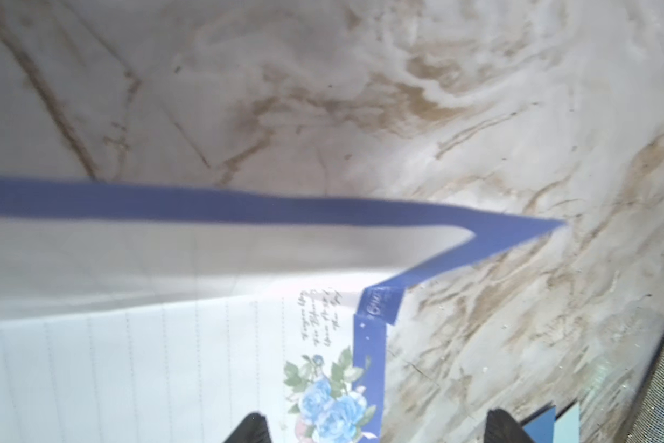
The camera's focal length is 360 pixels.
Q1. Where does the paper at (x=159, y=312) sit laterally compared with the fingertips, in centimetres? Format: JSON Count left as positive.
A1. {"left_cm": 6.6}

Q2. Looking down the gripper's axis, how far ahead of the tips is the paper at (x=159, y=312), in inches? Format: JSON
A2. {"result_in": 1.0}

